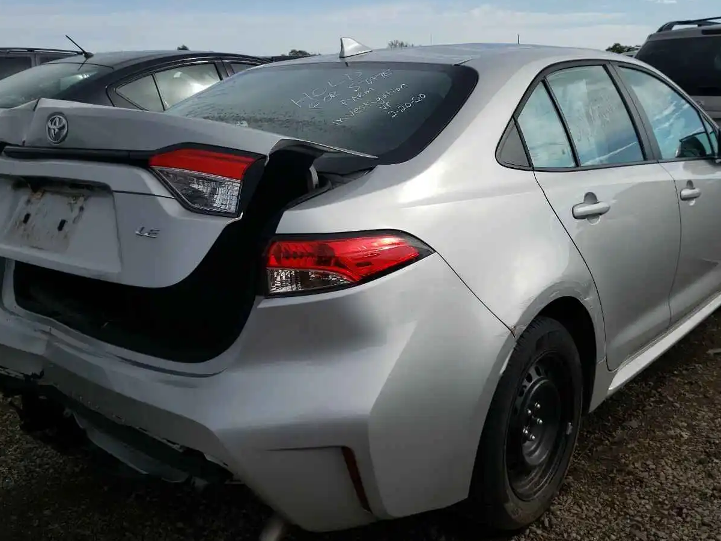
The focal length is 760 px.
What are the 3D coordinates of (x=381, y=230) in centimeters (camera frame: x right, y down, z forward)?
(5, -10, 186)

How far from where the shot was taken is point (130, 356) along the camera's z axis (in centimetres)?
205

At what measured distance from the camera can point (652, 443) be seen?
2979 millimetres

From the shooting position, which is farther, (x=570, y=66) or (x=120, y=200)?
(x=570, y=66)

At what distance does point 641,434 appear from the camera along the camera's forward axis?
3.06m

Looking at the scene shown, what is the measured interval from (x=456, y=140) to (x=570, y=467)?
4.48 feet

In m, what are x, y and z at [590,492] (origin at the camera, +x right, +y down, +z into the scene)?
(0.80, 0.77, 2.65)

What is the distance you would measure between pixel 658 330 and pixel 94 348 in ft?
7.26

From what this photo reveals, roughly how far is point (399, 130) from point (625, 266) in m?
1.03

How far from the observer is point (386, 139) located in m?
2.21

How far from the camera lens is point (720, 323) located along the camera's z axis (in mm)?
4297

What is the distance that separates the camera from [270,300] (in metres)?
1.82

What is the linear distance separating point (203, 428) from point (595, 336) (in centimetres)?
138

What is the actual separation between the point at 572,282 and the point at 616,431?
1.04m

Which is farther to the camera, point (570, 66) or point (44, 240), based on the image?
point (570, 66)

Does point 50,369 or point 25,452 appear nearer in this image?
point 50,369

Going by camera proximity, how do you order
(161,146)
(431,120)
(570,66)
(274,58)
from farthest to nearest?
(274,58) > (570,66) > (431,120) > (161,146)

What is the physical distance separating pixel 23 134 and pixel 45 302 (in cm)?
51

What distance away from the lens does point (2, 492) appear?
2.68m

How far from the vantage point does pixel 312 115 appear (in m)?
2.48

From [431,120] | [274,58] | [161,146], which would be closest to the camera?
[161,146]

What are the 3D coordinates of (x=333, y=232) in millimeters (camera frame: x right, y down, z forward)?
(-63, -89, 1812)

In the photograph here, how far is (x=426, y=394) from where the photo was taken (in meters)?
1.89
